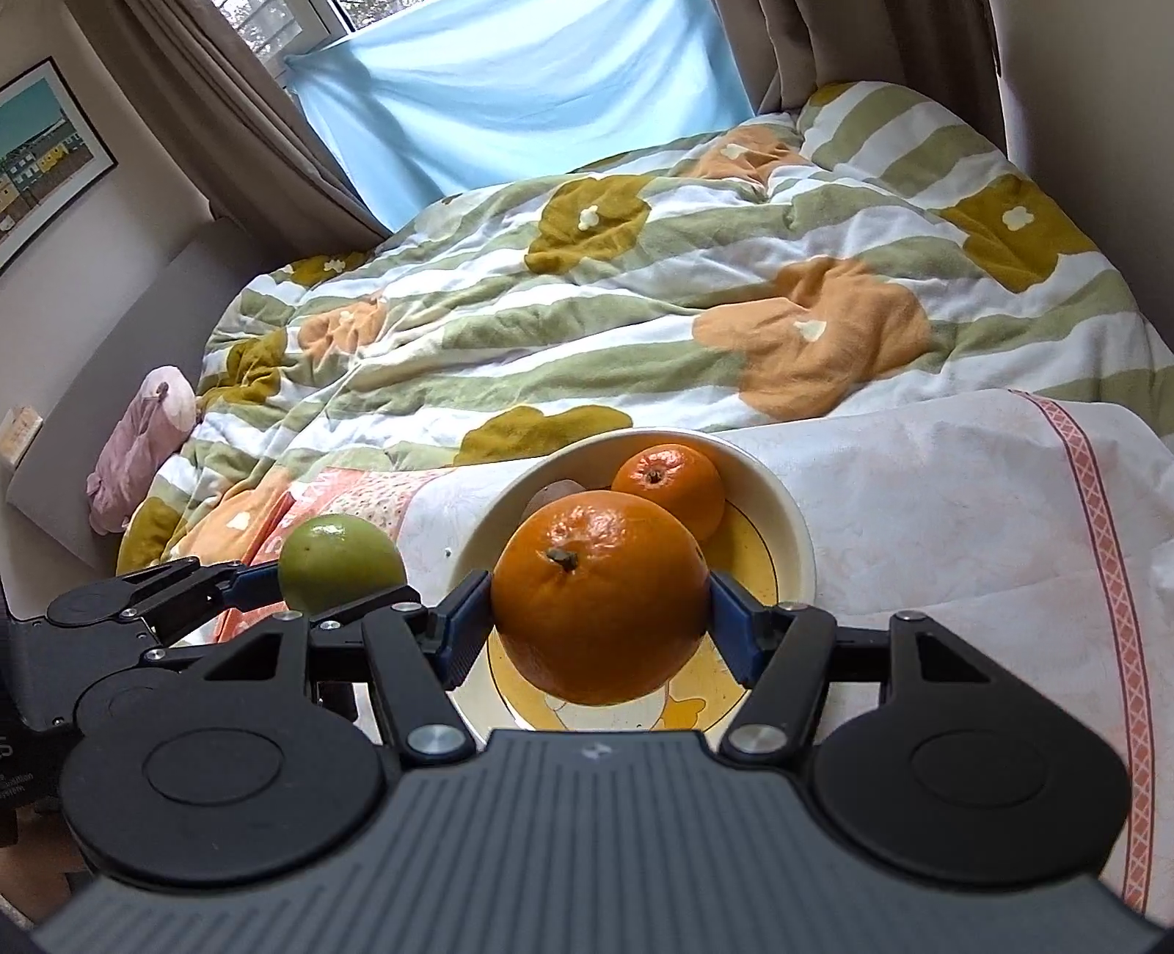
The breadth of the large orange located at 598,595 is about 0.051 metres.
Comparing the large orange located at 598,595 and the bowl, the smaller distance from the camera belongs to the large orange.
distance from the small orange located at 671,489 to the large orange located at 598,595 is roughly 0.154 metres
